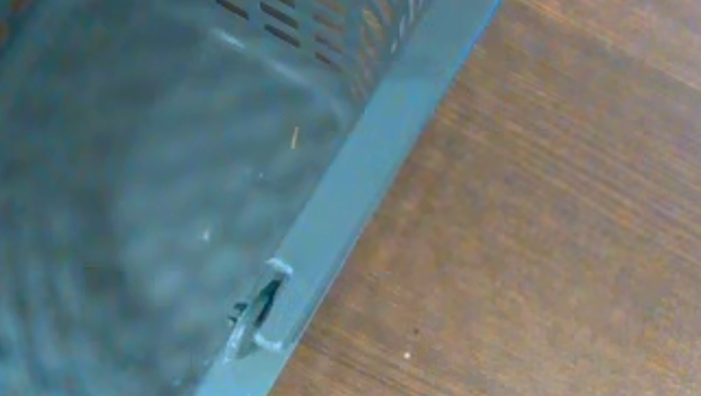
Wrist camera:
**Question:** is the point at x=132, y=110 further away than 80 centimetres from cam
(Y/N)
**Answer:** N

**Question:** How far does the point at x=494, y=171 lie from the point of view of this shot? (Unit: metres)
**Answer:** 0.47 metres

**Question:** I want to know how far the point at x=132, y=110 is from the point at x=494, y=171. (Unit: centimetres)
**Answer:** 24 centimetres

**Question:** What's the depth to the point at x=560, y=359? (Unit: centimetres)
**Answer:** 44 centimetres

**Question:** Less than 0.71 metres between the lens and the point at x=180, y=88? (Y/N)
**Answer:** Y

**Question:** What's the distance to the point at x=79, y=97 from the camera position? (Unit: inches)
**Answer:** 18 inches

